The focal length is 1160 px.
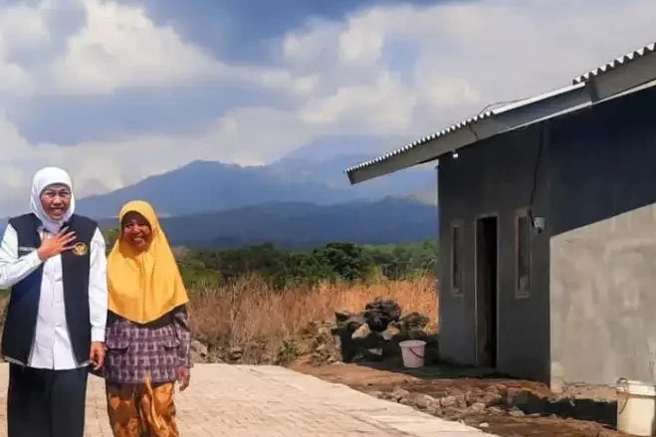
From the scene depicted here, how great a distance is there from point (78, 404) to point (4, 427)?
4239 mm

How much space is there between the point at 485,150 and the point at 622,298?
13.5 ft

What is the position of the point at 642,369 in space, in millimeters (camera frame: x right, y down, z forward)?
(3619, 1748, 13570)

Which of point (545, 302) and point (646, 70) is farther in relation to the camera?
point (545, 302)

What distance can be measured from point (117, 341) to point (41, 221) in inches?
35.4

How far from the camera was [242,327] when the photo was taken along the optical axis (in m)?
22.8

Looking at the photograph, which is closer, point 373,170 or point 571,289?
point 571,289

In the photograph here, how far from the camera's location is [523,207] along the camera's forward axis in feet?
51.0

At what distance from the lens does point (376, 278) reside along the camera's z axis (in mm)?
27970

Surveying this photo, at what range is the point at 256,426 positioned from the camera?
11.5 metres

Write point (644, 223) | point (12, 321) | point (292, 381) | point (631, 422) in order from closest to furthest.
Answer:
point (12, 321)
point (631, 422)
point (644, 223)
point (292, 381)

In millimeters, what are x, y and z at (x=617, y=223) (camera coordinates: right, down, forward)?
(3409, 63, 13918)

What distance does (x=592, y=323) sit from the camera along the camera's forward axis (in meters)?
14.0

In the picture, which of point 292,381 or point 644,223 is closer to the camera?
point 644,223

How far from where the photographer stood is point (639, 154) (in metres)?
13.6

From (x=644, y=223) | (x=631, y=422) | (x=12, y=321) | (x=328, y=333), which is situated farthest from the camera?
(x=328, y=333)

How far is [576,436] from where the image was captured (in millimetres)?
10858

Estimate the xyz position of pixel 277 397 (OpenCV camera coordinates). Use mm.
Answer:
(-642, 2273, 14610)

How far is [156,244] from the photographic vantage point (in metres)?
7.42

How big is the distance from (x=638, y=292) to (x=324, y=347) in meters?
8.70

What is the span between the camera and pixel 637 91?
535 inches

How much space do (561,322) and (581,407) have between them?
187cm

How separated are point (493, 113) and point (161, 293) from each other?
793cm
